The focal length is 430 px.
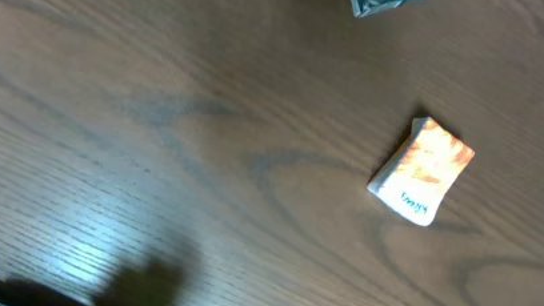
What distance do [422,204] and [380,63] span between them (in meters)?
0.121

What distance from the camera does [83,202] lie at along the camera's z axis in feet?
1.055

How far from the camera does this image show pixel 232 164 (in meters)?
0.345

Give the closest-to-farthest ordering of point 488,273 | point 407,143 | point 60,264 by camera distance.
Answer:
point 60,264 < point 407,143 < point 488,273

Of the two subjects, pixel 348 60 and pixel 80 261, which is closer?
pixel 80 261

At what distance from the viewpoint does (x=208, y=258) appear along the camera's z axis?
13.46 inches

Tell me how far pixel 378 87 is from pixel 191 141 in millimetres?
161

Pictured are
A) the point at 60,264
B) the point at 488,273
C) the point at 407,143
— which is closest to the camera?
the point at 60,264

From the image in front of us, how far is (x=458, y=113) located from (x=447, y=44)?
59 millimetres

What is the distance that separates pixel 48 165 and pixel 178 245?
0.115 m

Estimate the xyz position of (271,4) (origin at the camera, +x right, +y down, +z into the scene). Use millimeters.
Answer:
(-1, -117, 350)

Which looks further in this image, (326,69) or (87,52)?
(326,69)

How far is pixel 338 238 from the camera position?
36.4 centimetres

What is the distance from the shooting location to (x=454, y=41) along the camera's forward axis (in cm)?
38.3

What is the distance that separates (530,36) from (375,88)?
152 mm

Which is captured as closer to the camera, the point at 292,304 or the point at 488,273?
the point at 292,304

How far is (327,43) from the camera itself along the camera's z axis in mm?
360

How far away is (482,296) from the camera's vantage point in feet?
1.289

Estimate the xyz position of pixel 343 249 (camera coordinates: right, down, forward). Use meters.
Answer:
(0.060, 0.082, 0.365)

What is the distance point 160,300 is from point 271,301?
0.297ft

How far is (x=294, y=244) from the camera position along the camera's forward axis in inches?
14.02

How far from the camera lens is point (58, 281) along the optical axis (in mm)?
318

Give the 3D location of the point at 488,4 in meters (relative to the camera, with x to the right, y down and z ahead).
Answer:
(0.185, -0.127, 0.390)
